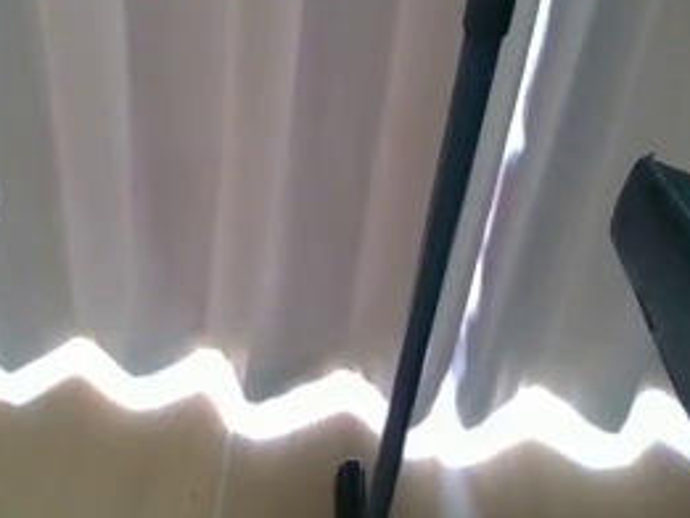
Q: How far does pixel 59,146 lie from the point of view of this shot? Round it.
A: 0.96 m
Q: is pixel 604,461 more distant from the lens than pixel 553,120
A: Yes
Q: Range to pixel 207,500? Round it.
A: 1.08 m
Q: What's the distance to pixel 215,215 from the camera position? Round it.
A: 1.03 m
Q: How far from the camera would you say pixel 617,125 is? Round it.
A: 0.90 m
